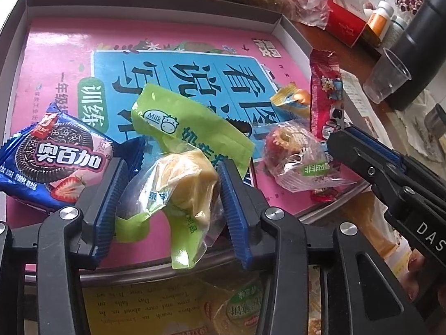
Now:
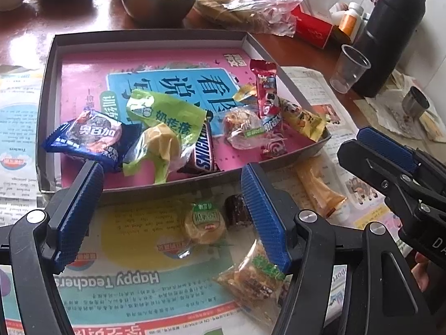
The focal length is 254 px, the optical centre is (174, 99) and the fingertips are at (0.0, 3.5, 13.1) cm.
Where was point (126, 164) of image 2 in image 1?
[122, 219]
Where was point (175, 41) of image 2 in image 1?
[191, 14]
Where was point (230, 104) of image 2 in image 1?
[267, 110]
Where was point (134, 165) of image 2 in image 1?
[140, 224]
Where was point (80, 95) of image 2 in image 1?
[48, 82]
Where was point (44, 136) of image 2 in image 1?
out of view
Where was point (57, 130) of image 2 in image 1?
[2, 150]
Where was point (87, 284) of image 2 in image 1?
out of view
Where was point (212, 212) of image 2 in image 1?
[255, 299]
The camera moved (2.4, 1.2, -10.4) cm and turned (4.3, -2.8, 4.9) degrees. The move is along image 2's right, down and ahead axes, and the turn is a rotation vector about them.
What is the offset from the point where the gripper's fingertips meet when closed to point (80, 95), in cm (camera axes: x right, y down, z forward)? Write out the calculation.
In image 1: (48, 82)
Lens distortion: too large to triangulate
Estimated depth ≈ 27.5 cm
Right of the camera ≈ -10.8 cm
Down from the camera ≈ -0.4 cm
Offset = (right, down, depth) - fingertips = (-10.8, -0.4, 27.5) - (0.0, 3.5, 13.1) = (-10.8, -3.9, 14.4) cm
If I closed now, would that point be between the fingertips? no
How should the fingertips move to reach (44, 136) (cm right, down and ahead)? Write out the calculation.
In image 1: out of view, so can't triangulate
Estimated depth ≈ 20.8 cm
Right of the camera ≈ -11.9 cm
Down from the camera ≈ 3.3 cm
Offset = (right, down, depth) - fingertips = (-11.9, 3.3, 20.8) - (0.0, 3.5, 13.1) = (-11.9, -0.2, 7.7) cm
If I closed now, would that point be between the fingertips? no
